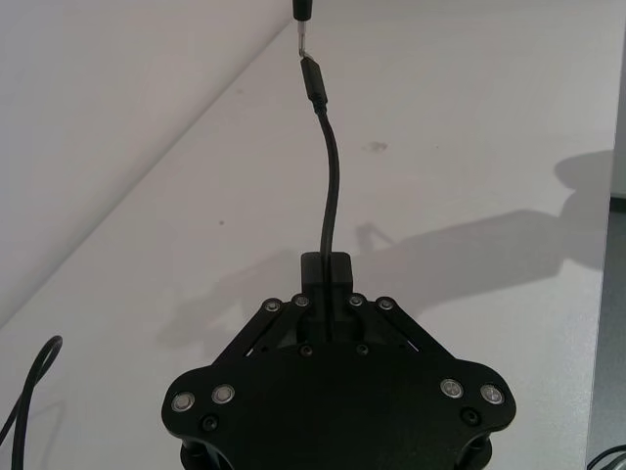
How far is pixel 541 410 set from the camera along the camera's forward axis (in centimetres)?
23.3

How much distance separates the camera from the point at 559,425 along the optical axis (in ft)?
0.739

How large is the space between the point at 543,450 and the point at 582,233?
0.170 meters

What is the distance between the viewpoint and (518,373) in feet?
0.823

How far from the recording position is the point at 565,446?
0.218 meters

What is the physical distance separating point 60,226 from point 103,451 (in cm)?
26.9

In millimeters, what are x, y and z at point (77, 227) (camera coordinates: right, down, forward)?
(-287, -11, 468)

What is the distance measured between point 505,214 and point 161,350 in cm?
32.6

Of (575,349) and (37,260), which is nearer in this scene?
(575,349)

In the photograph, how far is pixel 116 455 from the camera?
0.961 feet

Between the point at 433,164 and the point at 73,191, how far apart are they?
1.343 ft

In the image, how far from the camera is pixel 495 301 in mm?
287

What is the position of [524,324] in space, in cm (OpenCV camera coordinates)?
(15.0, 6.2, 26.9)

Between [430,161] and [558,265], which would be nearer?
[558,265]

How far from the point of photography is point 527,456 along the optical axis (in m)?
0.221

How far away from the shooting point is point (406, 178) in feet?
1.293

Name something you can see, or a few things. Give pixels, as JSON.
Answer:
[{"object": "data cable", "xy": [330, 187]}, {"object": "small plug", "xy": [314, 77]}]
